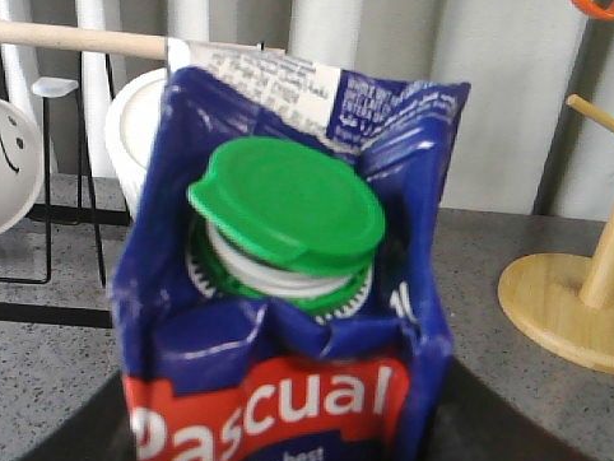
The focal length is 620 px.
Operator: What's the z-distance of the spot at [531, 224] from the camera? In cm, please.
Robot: about 59 centimetres
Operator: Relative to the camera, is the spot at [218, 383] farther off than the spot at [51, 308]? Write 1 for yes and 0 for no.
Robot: 0
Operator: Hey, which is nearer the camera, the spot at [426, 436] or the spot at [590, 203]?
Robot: the spot at [426, 436]
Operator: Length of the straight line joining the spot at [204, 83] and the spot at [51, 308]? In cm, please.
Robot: about 35 centimetres
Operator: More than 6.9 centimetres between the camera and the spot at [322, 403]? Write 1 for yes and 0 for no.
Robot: 1
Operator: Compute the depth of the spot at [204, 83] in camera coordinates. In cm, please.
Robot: about 9 centimetres
